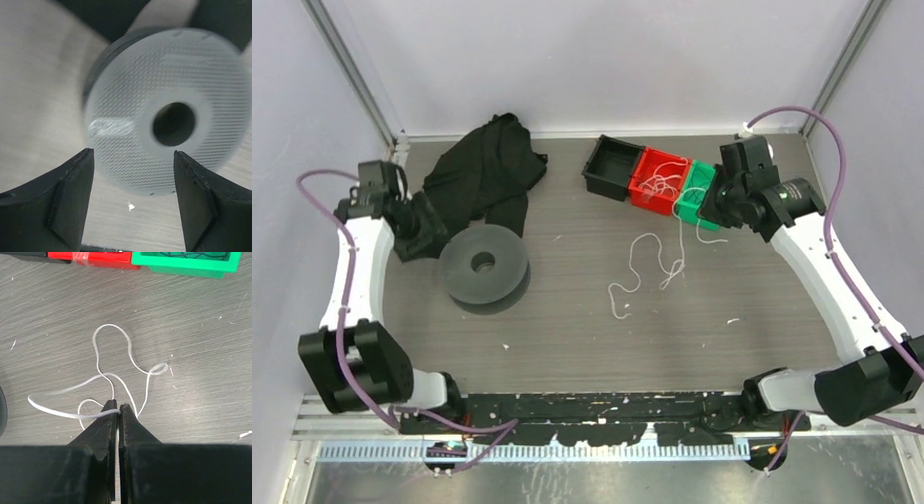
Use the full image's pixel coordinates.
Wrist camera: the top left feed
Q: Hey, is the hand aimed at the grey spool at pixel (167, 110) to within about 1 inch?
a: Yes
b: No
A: b
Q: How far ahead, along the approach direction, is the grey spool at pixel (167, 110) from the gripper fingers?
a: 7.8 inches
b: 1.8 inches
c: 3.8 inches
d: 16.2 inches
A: c
